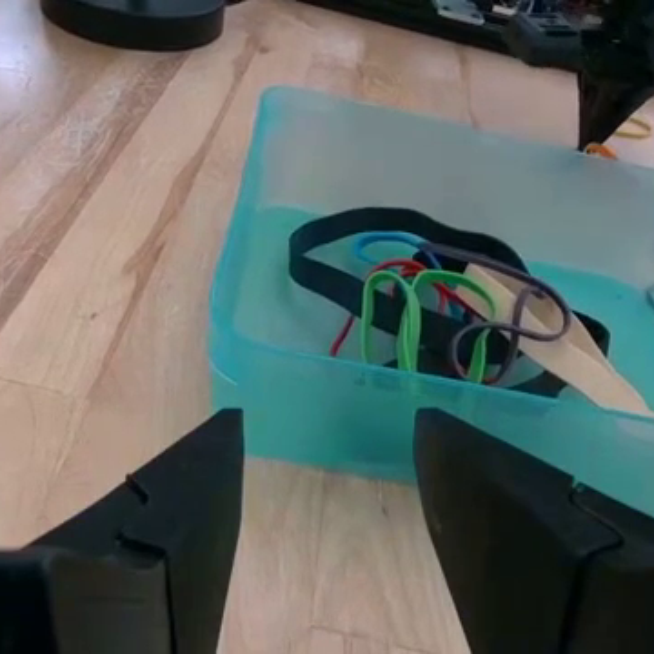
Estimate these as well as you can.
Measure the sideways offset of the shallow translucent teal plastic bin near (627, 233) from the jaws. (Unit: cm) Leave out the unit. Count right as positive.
19.1
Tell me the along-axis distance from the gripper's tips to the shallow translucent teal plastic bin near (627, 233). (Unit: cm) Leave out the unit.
23.6
